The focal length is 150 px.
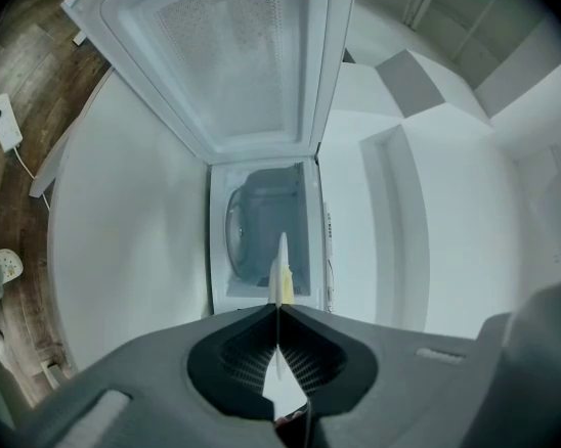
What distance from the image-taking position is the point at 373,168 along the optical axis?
26.41 inches

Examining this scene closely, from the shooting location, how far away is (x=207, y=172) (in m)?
0.335

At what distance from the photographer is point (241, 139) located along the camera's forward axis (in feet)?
0.856

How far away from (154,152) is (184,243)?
157mm

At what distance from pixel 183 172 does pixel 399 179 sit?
2.722 ft

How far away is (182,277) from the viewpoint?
0.765ft

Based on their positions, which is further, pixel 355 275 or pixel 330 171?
pixel 330 171

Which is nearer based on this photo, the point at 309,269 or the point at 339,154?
the point at 309,269

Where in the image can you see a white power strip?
[2, 122]

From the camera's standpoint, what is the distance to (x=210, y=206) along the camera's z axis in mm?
317

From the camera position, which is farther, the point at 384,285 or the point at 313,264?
the point at 384,285

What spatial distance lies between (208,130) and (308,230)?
25.8 cm

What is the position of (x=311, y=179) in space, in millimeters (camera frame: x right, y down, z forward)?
(65, -93, 313)

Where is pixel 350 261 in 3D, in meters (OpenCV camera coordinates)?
(0.302, 0.160, 0.620)

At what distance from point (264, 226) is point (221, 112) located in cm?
41.2

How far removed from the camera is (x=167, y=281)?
0.643ft

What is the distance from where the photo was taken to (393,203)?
643 mm

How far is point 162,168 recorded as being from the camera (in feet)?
0.645
